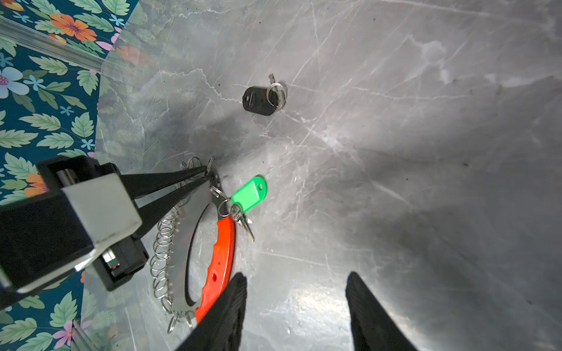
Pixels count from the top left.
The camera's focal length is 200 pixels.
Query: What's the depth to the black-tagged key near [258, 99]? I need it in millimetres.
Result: 185 millimetres
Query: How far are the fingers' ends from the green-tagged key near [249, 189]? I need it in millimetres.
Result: 101 millimetres
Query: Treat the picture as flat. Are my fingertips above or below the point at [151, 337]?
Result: above
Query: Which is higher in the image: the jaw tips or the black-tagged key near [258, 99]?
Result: the black-tagged key near [258, 99]
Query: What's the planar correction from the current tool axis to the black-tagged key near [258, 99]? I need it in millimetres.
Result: left by 31 millimetres, up by 59 millimetres
